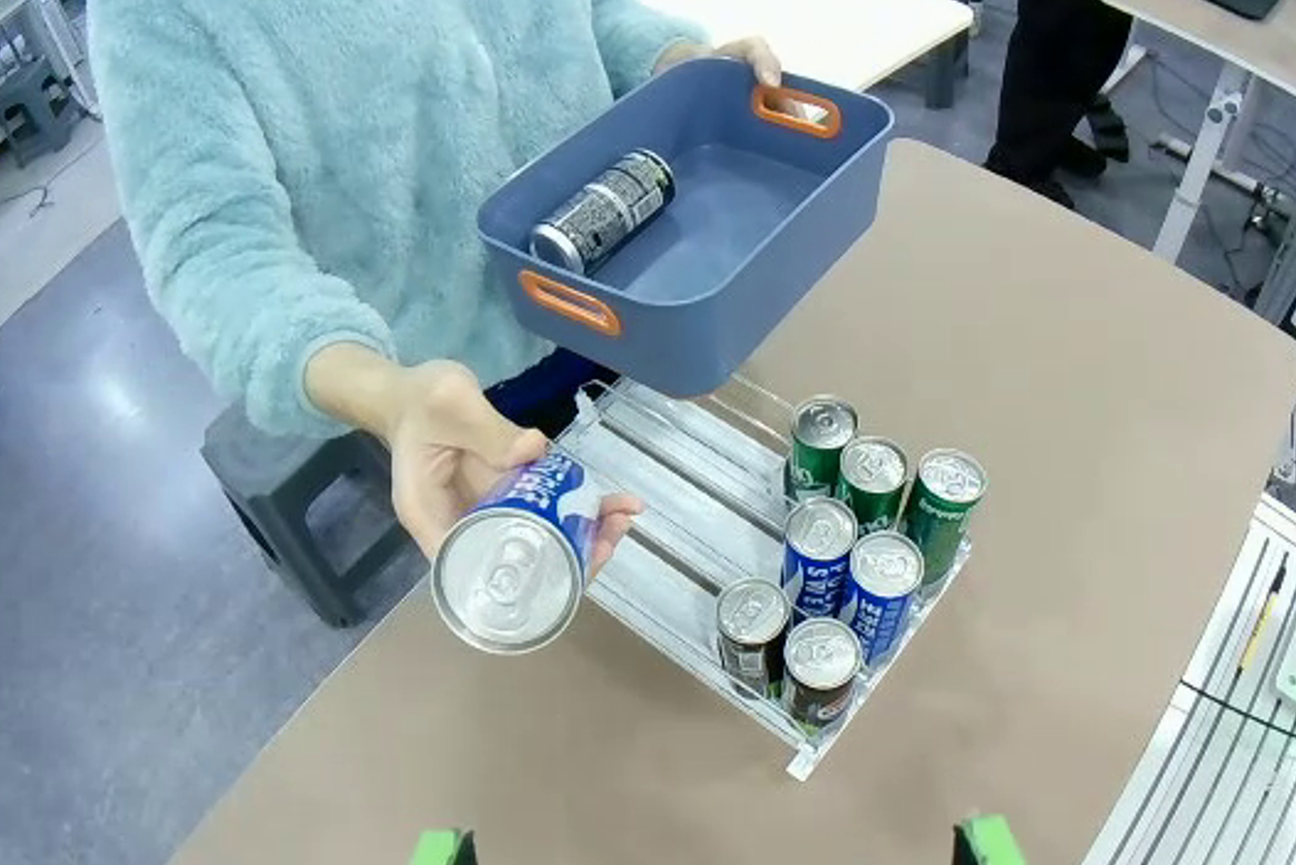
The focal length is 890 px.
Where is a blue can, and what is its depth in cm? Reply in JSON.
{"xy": [888, 563], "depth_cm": 60.1}
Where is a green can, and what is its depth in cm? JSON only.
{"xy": [952, 484], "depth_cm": 62.5}
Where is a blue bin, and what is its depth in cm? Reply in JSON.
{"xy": [696, 112], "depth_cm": 66.5}
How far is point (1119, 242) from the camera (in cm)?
94.7
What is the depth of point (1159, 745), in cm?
80.5
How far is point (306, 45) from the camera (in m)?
0.52
